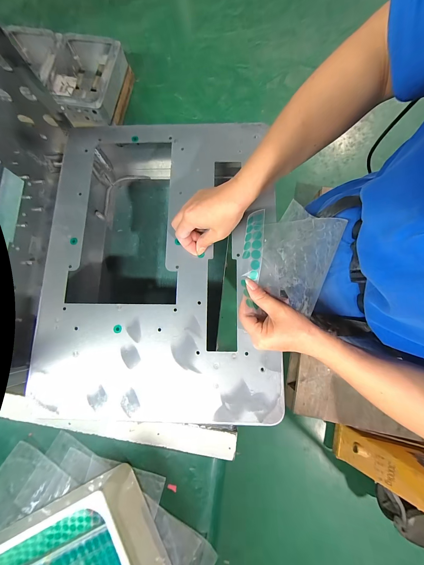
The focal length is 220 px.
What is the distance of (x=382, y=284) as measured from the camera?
0.716ft

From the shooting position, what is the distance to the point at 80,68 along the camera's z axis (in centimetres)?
135.6

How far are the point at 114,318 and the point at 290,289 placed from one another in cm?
24.5

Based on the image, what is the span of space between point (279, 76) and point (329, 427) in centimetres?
206.4

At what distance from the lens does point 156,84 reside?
138.2 centimetres

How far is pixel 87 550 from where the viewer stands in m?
0.366

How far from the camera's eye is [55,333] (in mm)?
315

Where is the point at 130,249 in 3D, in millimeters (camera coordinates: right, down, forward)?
(-175, -70, 481)

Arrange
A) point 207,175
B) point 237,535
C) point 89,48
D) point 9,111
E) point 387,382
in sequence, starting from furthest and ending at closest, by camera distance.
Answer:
point 89,48
point 237,535
point 9,111
point 207,175
point 387,382

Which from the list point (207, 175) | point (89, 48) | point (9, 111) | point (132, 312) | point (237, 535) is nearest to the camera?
point (132, 312)

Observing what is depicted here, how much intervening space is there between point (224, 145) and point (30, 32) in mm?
1786

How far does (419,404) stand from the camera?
0.719 feet

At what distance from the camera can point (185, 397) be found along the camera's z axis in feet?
0.970

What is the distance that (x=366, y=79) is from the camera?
0.221m

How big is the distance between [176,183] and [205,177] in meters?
0.047

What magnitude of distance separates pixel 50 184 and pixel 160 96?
1.237 meters

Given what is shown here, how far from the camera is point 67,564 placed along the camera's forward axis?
1.199 feet

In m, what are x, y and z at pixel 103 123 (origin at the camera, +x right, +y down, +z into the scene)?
(-0.606, -0.890, 1.244)

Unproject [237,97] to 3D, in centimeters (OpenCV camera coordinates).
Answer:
(15.8, -115.8, 139.3)

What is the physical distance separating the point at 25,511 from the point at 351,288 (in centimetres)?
66.8

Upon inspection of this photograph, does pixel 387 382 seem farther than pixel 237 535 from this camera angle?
No

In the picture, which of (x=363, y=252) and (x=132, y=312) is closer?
(x=363, y=252)

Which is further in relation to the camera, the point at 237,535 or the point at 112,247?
the point at 237,535
